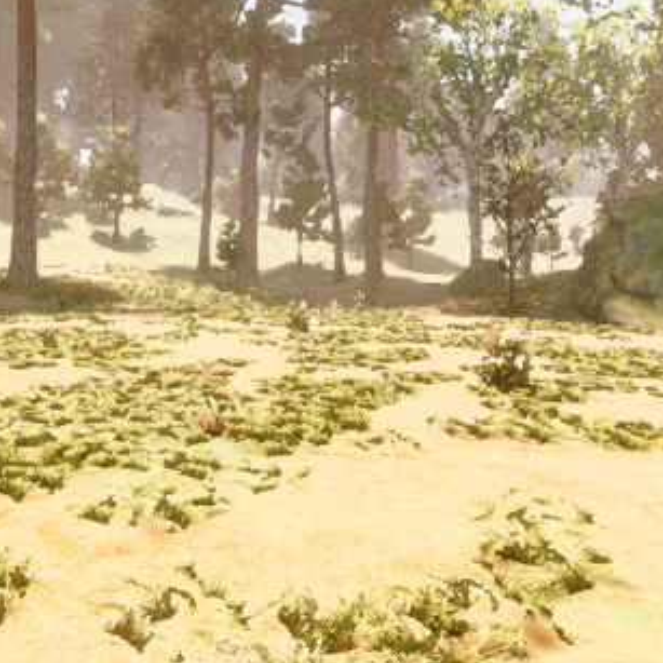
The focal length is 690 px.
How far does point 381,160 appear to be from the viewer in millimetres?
79130

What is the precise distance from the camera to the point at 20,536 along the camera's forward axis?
3798 millimetres

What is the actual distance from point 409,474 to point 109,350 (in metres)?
6.97

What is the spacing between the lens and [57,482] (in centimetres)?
463

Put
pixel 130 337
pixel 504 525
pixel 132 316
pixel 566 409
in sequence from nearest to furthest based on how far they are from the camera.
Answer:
pixel 504 525
pixel 566 409
pixel 130 337
pixel 132 316

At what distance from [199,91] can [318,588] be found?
44.5m

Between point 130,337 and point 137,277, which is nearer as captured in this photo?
point 130,337

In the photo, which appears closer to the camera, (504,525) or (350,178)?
(504,525)

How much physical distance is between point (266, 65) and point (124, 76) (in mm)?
29562

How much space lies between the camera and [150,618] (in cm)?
300

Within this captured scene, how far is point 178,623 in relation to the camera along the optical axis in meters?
3.08

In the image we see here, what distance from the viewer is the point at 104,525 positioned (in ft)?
13.3

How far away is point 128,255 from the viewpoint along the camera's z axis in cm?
4512

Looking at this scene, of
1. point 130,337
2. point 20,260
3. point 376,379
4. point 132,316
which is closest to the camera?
point 376,379

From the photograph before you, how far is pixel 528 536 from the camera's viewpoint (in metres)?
4.43

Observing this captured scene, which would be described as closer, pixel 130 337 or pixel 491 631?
pixel 491 631

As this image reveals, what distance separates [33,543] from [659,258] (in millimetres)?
24377

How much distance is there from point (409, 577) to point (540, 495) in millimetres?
1726

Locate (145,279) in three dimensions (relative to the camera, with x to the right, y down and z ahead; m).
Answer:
(-9.47, -2.64, 33.75)

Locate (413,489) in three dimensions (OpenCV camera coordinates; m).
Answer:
(0.54, 1.11, 5.14)

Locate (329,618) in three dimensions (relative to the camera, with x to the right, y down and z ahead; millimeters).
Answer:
(-33, 1216, 3062)

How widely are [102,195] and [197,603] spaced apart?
50.0m

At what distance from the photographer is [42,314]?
18.2 meters
